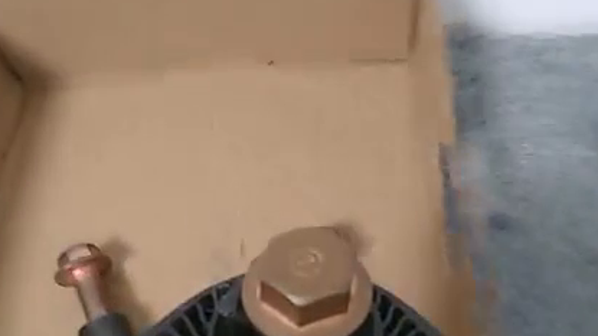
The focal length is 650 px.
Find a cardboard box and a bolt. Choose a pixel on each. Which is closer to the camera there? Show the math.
Cardboard box: at (173, 111), depth: about 31.2 cm
Bolt: at (84, 263), depth: about 25.4 cm
Depths: 25.4 < 31.2
Closer: bolt
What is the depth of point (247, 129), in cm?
30.4
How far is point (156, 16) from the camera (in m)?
0.288
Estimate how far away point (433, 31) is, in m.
0.253
